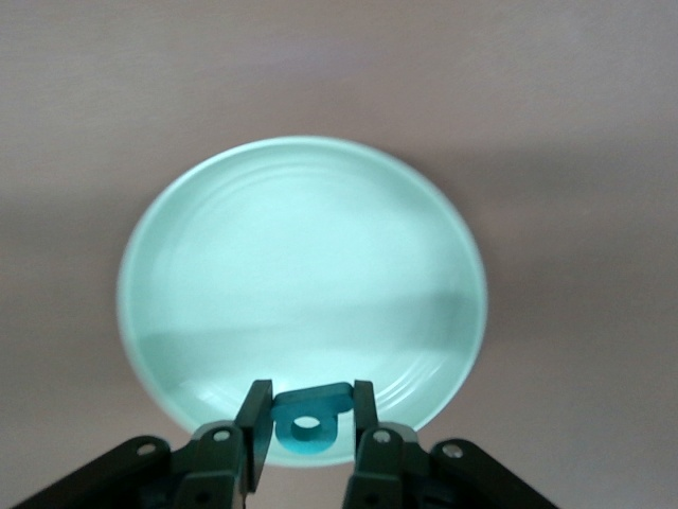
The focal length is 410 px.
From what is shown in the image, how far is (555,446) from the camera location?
0.286 metres

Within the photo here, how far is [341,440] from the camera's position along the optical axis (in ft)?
0.863

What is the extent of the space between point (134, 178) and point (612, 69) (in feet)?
0.850

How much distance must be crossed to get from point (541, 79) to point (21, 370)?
13.95 inches

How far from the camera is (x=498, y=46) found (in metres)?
0.205

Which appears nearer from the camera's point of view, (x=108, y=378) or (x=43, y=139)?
(x=43, y=139)

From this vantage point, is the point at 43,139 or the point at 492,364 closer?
the point at 43,139

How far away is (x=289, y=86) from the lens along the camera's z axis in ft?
0.687

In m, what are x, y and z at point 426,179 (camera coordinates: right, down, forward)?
(0.047, -0.042, 0.225)

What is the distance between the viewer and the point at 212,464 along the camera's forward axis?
10.5cm

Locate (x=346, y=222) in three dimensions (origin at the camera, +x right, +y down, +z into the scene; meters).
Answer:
(0.003, -0.019, 0.227)

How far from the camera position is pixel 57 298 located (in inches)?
9.66

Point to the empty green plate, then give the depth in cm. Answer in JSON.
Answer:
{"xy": [302, 298], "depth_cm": 24.2}

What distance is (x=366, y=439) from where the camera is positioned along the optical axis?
11.6 cm

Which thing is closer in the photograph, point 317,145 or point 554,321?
point 317,145

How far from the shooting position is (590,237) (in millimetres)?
238

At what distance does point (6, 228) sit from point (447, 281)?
252 millimetres

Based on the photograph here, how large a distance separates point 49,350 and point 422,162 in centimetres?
25.6
